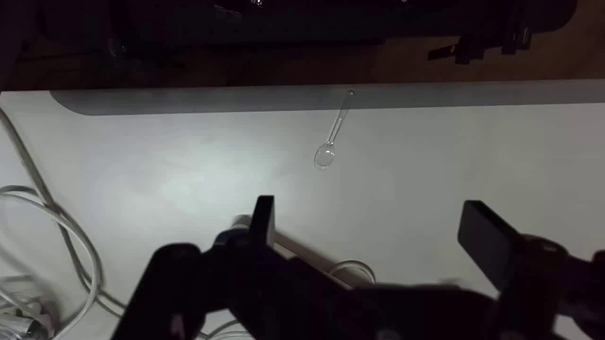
please estimate depth for pixel [133, 268]
[millimeters] A rough figure will do.
=> 547 mm.
distance from camera to pixel [127, 322] (millimeters)? A rough figure will do.
=> 80 mm.
Give the depth of pixel [166, 147] relative to the camera. [millimeters] A rough figure will do.
=> 496 mm.
What's the depth of pixel [462, 194] in this frame (millimeters)? A rough figure will do.
=> 550 mm.
Tell me how far into the scene pixel [484, 100] sits, measured from the camera. [millimeters] A rough figure will do.
=> 512 mm.
